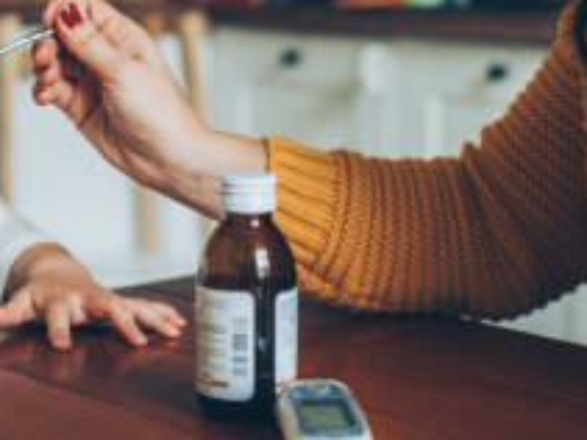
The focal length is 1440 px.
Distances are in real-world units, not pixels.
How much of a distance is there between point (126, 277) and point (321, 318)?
6.95 ft

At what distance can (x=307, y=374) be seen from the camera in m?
0.99

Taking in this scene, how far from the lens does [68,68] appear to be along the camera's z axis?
4.16 feet

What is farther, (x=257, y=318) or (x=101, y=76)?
(x=101, y=76)

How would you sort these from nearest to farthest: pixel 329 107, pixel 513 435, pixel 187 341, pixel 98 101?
pixel 513 435, pixel 187 341, pixel 98 101, pixel 329 107

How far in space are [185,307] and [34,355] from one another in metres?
0.19

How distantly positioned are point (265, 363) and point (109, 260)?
243 cm

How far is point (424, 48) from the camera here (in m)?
2.79

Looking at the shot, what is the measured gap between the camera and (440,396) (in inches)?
37.0

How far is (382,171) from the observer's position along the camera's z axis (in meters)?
1.25

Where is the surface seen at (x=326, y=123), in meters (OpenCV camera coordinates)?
(0.07, -0.20, 3.04)

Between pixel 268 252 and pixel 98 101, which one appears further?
pixel 98 101

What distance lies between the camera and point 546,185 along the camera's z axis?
1.26 metres

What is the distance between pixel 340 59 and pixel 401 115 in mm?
215

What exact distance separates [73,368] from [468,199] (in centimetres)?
43

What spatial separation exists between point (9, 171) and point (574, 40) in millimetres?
1813

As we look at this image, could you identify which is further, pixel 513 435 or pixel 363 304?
pixel 363 304

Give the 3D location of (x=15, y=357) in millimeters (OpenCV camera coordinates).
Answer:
(-200, 99, 1035)

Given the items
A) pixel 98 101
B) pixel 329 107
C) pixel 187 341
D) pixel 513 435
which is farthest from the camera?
pixel 329 107

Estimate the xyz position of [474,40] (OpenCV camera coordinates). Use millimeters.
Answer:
(334, -333, 2660)

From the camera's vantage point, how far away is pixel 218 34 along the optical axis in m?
3.28

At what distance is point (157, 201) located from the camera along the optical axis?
3.34 m

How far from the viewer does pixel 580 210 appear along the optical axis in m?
1.27
